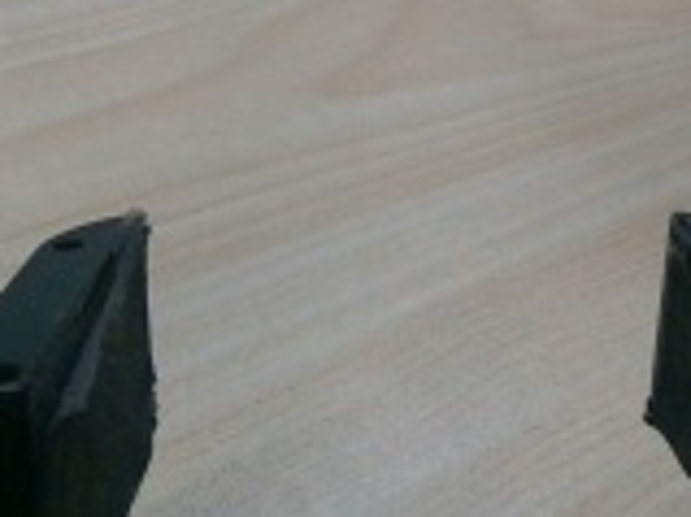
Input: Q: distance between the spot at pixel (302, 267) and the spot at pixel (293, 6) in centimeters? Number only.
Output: 7.6
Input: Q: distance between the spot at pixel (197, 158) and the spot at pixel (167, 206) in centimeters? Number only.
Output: 1.3
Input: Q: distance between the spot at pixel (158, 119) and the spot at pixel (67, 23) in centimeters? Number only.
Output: 3.3
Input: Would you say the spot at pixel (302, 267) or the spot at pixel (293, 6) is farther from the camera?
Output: spot at pixel (293, 6)
